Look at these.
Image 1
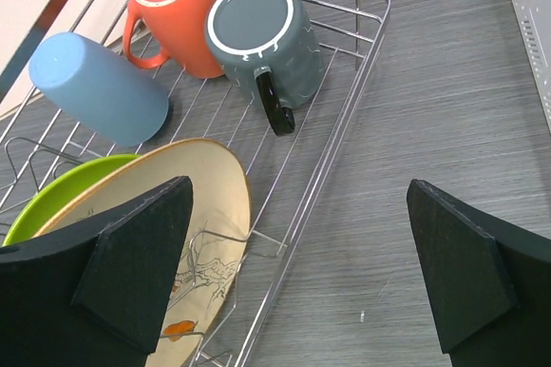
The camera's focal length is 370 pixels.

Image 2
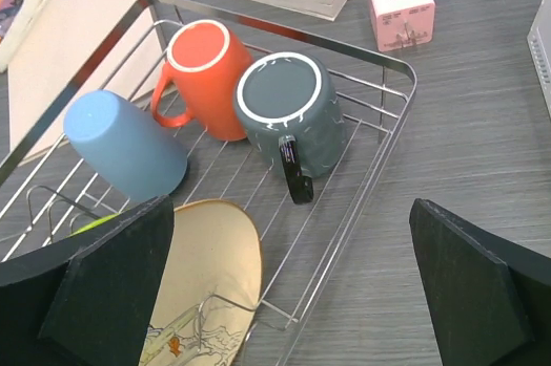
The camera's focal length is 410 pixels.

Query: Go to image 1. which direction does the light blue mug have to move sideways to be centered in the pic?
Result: right
